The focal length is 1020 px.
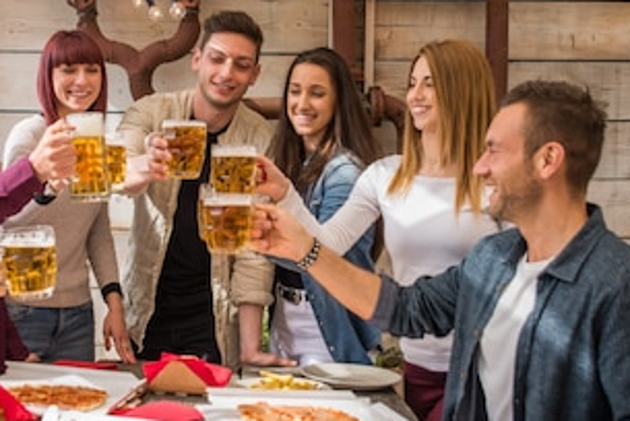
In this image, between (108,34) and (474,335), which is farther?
(108,34)

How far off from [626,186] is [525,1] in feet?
2.98

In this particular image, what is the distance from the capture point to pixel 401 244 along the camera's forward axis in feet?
9.51

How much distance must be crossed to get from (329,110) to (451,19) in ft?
3.78

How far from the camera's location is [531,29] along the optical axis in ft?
14.5

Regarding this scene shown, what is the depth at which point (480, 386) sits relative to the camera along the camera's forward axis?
2.30 metres

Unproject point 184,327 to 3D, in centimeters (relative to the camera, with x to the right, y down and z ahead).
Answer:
(-45, 40, 346)

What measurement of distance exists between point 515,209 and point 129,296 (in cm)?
167

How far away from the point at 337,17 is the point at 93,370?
2.16 m

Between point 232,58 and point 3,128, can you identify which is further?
point 3,128

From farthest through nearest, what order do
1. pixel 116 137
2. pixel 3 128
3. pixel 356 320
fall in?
pixel 3 128 > pixel 356 320 > pixel 116 137

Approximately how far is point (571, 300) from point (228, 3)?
2.66 meters

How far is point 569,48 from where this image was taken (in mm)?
4436

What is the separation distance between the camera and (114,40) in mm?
4284

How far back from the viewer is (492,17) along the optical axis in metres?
4.27

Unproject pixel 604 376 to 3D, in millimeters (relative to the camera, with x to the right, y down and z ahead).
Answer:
(540, 312, 1951)

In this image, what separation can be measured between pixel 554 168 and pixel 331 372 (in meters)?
0.83

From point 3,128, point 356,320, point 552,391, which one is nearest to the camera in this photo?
point 552,391

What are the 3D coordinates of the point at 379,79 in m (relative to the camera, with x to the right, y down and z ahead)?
(0.27, -0.56, 4.40)

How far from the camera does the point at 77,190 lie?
2.36 meters

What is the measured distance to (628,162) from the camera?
4.48 m

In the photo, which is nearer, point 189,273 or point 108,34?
point 189,273

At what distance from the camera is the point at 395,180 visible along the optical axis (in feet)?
9.79
